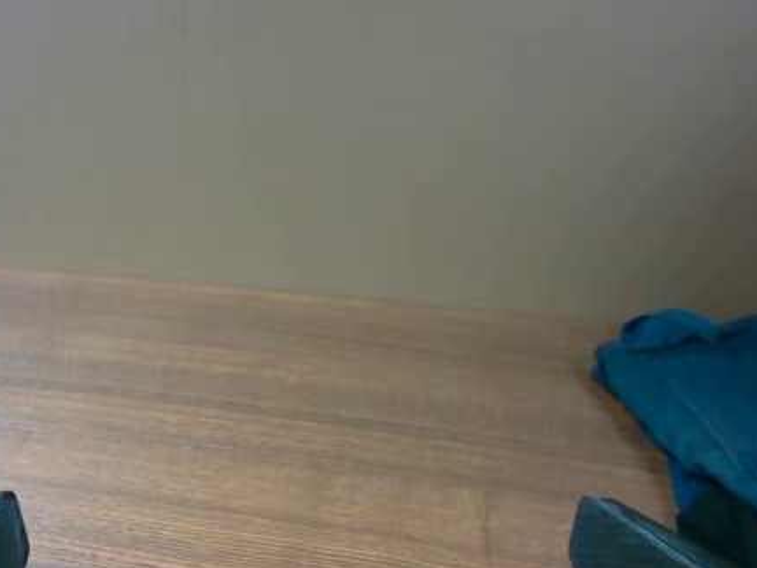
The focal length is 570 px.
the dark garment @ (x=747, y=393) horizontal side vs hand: right
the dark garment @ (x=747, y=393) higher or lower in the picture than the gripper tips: higher
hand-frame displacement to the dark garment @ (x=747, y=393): 12.3 inches right; 5.9 inches down; 10.9 inches forward
